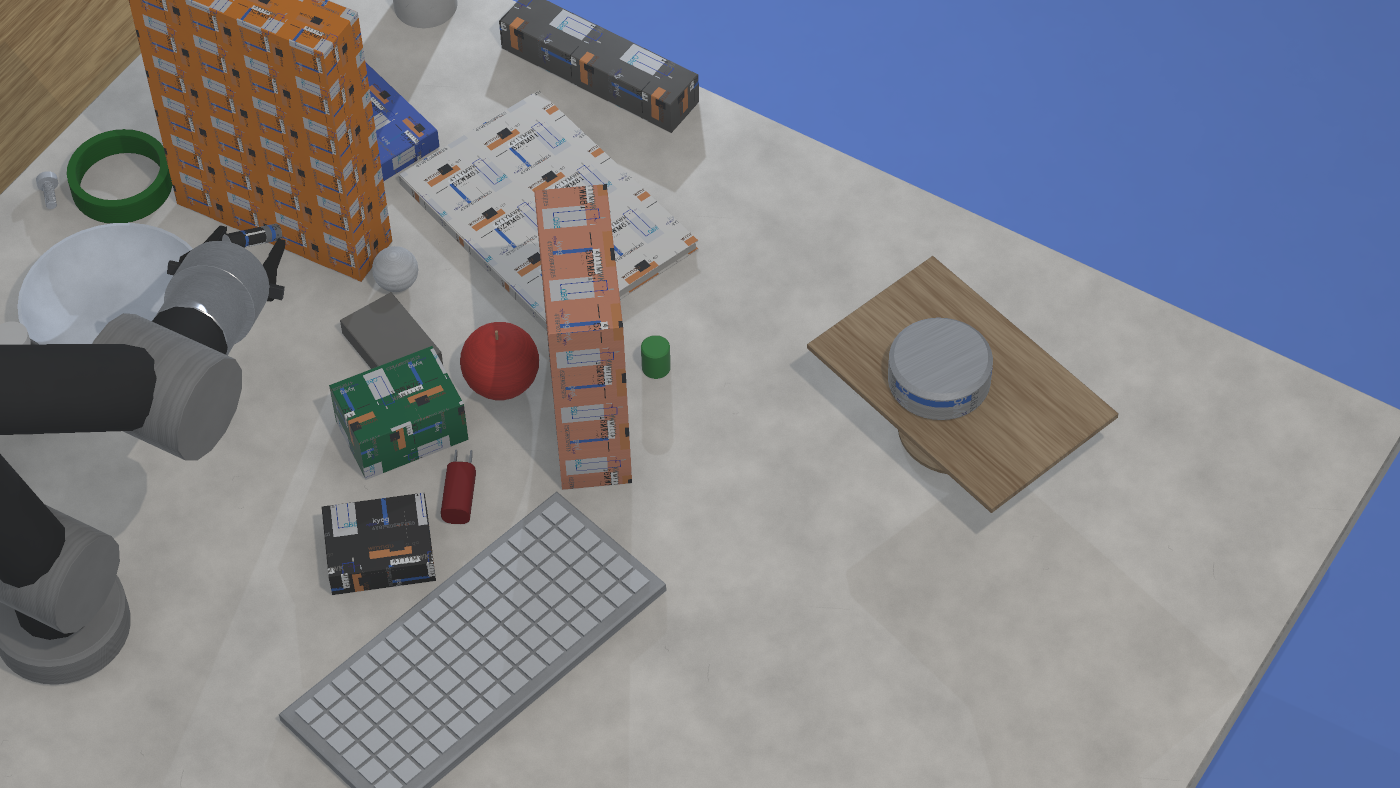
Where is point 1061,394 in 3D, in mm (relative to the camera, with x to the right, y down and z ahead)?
(298, 0, 2510)

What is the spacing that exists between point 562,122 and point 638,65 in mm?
87

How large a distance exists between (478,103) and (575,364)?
0.477 meters

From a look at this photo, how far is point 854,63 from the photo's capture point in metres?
3.685

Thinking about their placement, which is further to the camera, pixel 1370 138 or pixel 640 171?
pixel 1370 138

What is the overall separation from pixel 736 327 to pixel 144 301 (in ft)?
1.702

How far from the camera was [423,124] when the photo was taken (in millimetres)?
2758

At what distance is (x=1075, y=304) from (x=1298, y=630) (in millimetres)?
702

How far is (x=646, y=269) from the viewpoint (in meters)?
2.669

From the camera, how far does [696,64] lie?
3.688 meters

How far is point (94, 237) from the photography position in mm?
2677

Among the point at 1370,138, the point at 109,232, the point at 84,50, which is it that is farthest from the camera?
the point at 1370,138

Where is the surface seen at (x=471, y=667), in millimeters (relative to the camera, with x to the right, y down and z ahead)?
(-182, 218, 2425)

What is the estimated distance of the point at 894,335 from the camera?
2.548m

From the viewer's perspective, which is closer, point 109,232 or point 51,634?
point 51,634

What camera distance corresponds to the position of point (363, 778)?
2.371 m

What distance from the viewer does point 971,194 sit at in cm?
356.0
